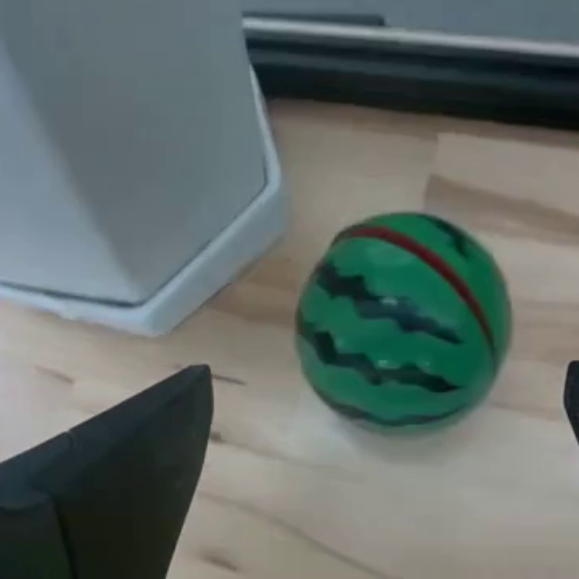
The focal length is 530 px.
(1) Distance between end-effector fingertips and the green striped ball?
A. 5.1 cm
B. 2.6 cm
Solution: B. 2.6 cm
